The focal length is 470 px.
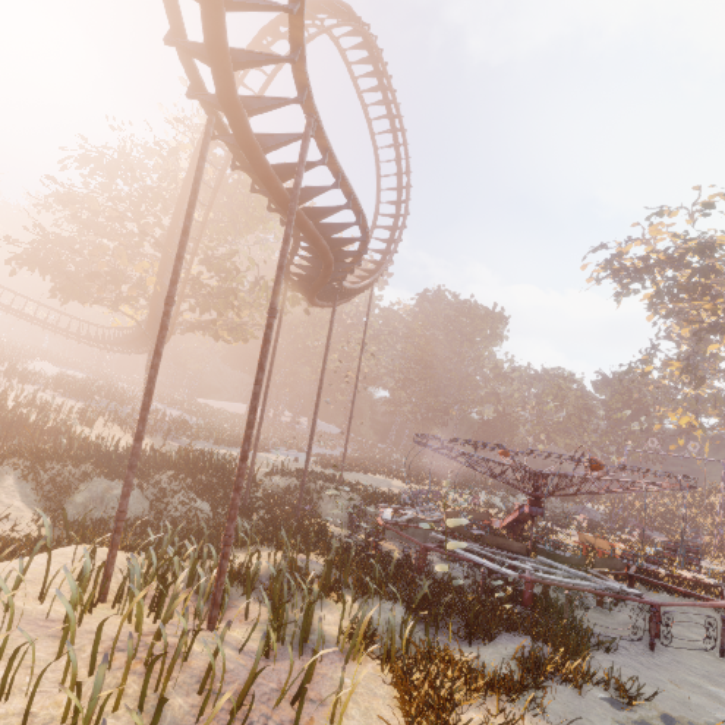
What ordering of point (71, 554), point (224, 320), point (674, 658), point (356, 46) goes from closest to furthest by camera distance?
point (71, 554)
point (674, 658)
point (356, 46)
point (224, 320)

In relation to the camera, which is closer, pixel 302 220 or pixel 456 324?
pixel 302 220

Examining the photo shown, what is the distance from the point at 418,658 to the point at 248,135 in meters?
9.87

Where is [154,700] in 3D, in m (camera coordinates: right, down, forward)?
(-2.48, 4.03, 5.49)

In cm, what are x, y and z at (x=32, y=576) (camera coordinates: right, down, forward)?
(-582, 378, 814)

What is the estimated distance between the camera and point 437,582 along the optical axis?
43.0 ft

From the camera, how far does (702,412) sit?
58626mm

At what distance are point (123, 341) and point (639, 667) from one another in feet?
122

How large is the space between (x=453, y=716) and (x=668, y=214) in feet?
137

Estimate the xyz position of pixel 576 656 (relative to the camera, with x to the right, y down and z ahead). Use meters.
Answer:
(4.24, 5.86, 9.31)

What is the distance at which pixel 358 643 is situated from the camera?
325 inches

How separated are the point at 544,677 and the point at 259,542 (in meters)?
8.61

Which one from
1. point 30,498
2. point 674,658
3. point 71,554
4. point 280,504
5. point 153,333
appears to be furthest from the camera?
point 153,333

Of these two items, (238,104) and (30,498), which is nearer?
(238,104)

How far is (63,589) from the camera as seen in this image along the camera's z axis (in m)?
8.03

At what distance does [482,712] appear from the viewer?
23.2 ft

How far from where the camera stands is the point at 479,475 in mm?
59217

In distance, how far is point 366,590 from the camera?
37.3 feet

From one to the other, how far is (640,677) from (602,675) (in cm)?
97

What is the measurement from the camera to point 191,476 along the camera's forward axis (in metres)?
18.1

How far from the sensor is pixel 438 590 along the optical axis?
12.1 meters

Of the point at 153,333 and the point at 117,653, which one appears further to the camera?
the point at 153,333

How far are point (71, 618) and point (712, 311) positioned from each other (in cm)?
4685
